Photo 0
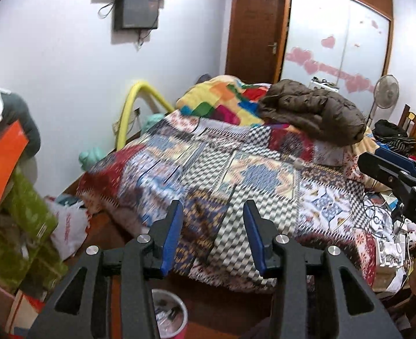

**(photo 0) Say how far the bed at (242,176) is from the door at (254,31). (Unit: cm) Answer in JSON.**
{"estimate_cm": 279.3}

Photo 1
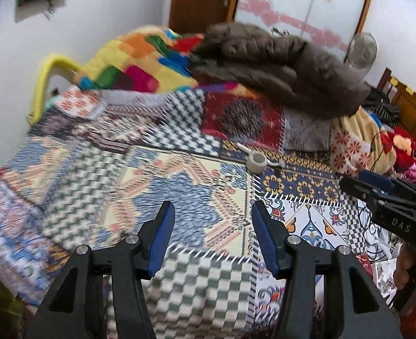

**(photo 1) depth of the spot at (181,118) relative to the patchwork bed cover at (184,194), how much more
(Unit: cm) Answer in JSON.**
{"estimate_cm": 15.9}

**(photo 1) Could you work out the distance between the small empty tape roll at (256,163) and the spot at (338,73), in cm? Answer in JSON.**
{"estimate_cm": 28.5}

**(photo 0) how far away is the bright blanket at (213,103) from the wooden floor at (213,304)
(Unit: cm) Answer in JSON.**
{"estimate_cm": 96.0}

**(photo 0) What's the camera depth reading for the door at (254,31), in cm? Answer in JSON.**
{"estimate_cm": 213.9}

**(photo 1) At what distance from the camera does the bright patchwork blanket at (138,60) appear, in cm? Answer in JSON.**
{"estimate_cm": 48.2}

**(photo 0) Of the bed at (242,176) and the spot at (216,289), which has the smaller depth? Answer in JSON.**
{"estimate": "bed at (242,176)"}

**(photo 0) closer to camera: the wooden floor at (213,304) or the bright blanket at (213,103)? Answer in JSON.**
{"estimate": "wooden floor"}

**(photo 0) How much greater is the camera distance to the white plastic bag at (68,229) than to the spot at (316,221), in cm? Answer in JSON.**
{"estimate_cm": 24.1}

